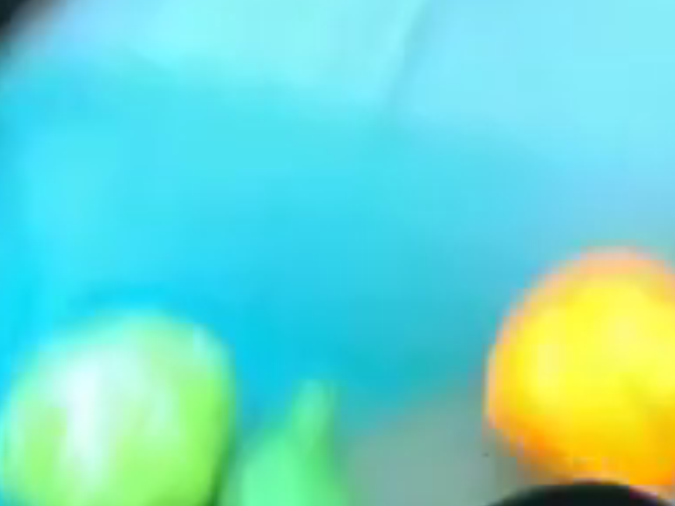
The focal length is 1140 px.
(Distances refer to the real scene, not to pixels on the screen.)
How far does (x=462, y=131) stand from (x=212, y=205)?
87 mm

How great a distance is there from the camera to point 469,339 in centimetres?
30.1

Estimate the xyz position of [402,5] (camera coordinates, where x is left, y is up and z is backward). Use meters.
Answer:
(-0.025, 0.088, -0.417)

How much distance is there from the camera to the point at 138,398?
0.762ft

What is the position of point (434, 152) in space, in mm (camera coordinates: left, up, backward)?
(-31, 31, -359)

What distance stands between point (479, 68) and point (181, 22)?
0.104 m

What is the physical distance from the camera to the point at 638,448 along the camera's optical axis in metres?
0.229

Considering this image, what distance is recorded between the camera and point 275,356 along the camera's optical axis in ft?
0.971

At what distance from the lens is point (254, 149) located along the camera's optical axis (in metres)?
0.355

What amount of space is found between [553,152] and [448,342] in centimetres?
9.0

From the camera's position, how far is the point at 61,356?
246mm

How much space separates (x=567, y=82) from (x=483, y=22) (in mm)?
43

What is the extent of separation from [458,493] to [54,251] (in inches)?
4.67

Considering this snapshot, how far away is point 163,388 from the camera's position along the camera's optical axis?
0.234 meters

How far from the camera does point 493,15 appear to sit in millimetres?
413

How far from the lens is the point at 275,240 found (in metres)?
0.325

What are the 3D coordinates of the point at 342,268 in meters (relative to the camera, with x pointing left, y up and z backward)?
(-0.002, -0.005, -0.319)

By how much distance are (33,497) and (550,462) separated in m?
0.107
